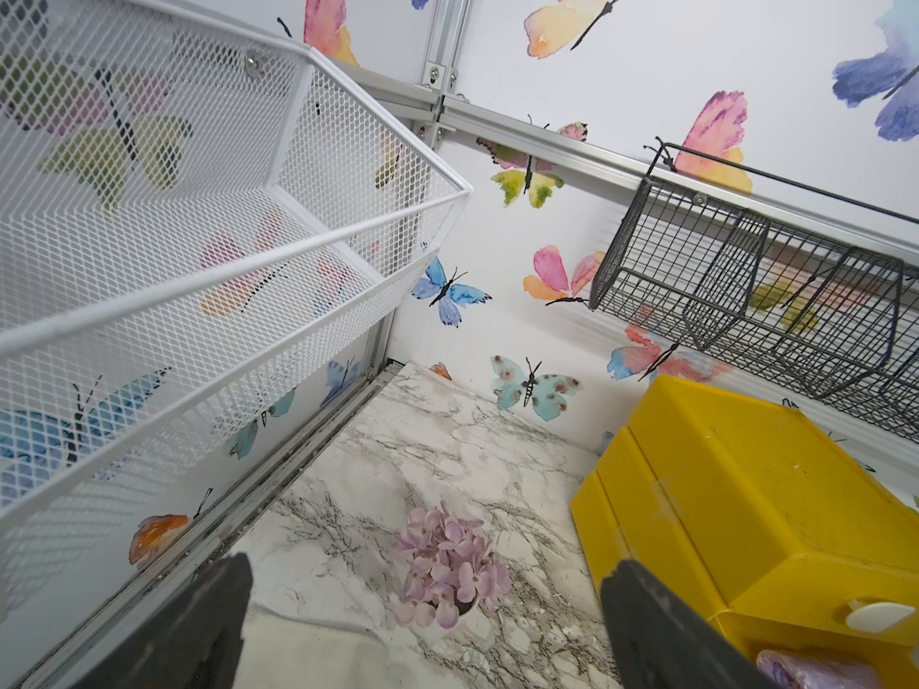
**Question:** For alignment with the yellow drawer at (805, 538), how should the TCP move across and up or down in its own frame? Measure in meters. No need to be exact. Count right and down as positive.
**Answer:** 0.27, 0.14

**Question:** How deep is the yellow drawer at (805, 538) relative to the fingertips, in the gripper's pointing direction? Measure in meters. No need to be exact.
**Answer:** 0.12

